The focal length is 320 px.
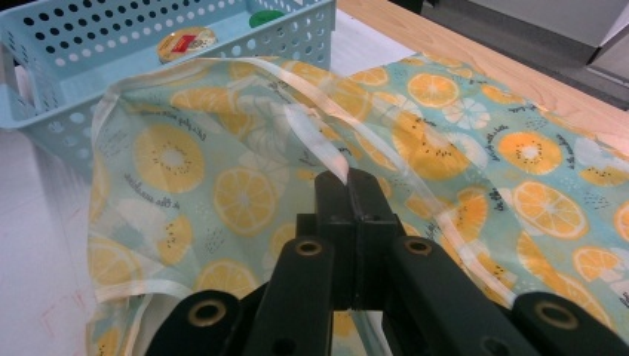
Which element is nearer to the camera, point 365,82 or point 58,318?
point 58,318

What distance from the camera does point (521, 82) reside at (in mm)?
360

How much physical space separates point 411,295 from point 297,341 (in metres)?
0.03

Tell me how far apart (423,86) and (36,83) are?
1.243 feet

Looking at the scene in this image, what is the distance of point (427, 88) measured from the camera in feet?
1.07

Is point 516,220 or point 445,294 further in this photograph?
point 516,220

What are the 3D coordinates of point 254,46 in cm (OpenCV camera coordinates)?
(-5.2, -11.5, 28.4)

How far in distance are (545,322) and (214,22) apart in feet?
1.61

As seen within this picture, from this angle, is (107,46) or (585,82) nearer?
(107,46)

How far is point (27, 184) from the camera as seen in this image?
29.4 centimetres

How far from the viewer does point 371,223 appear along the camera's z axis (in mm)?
78

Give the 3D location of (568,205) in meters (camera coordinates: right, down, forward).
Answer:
(0.189, 0.021, 0.237)

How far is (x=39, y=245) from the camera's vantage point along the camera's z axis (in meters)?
0.26

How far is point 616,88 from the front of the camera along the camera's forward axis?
1233 millimetres

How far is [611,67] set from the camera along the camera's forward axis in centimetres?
130.9

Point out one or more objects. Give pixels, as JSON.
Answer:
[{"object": "bag", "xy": [223, 184]}]

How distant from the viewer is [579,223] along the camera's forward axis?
0.23m

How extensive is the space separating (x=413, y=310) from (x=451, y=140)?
0.825 ft
